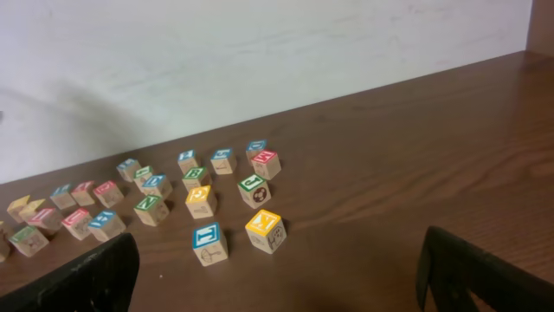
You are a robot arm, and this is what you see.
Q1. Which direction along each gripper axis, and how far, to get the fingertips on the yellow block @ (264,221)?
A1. left by 0.5 inches / down by 4.7 inches / forward by 6.8 inches

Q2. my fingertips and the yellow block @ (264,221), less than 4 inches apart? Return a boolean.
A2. false

